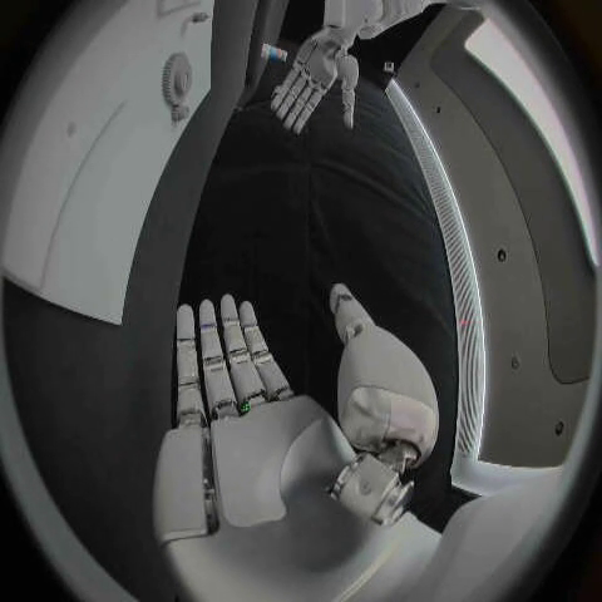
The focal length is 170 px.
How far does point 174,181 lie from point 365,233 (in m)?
0.823

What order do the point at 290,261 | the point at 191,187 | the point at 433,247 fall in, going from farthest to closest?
the point at 433,247 → the point at 290,261 → the point at 191,187

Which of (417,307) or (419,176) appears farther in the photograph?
(419,176)

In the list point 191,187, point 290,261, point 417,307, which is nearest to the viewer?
point 191,187

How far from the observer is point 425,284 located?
2.800 feet

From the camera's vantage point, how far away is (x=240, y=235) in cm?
63.7

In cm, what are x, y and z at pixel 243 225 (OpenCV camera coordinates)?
(-22.1, -25.6, 65.9)

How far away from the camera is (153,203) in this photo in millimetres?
164

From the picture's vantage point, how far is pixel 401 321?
758 millimetres

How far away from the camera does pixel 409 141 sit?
119.9 cm

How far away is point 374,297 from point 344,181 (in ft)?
1.810

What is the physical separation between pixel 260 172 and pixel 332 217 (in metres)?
0.408

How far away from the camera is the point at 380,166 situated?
95.9 centimetres

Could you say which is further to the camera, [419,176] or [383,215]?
[419,176]

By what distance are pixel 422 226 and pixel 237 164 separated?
3.981 ft

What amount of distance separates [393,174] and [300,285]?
1.017 m

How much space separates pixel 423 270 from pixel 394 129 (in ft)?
4.085

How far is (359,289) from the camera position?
2.397ft

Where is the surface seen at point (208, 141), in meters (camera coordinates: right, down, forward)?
(-0.221, -0.322, 0.316)

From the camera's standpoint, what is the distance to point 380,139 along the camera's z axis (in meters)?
1.045

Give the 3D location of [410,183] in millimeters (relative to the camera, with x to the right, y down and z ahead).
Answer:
(893, -735, 1017)

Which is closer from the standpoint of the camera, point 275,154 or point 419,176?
point 275,154

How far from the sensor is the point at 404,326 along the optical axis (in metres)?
0.756
